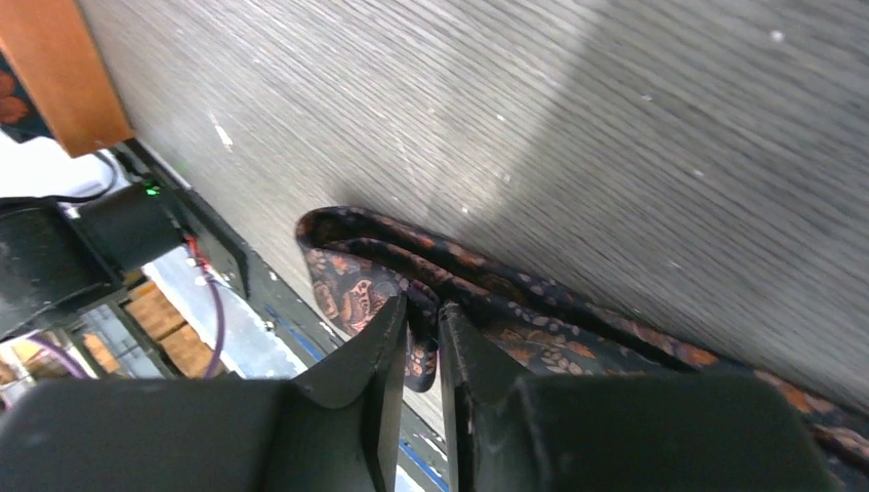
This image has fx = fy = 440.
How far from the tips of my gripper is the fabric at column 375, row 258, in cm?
2.8
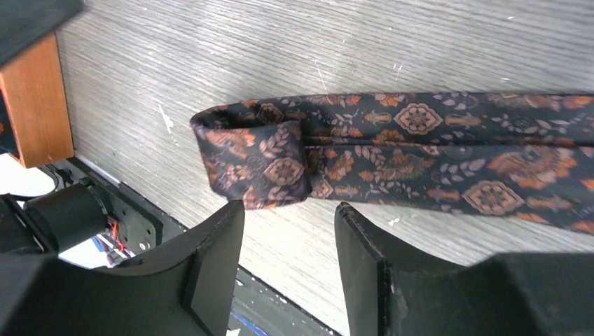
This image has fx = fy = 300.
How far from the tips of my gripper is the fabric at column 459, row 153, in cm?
8.3
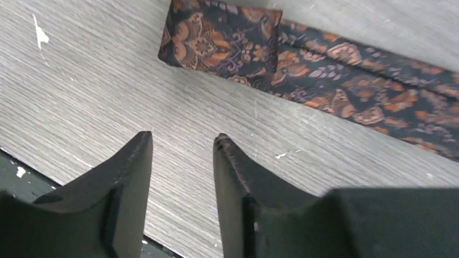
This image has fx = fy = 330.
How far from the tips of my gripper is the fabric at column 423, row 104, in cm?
16.1
